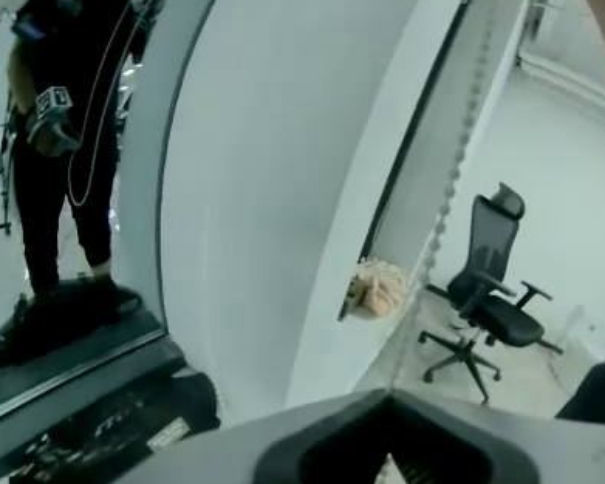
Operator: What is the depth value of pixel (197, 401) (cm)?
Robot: 30.8
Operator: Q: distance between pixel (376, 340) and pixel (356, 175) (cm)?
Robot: 63.8
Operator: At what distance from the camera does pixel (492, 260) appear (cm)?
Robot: 99.4
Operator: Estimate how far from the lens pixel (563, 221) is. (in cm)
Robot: 120.8
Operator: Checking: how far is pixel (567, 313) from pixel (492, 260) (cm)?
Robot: 145.7
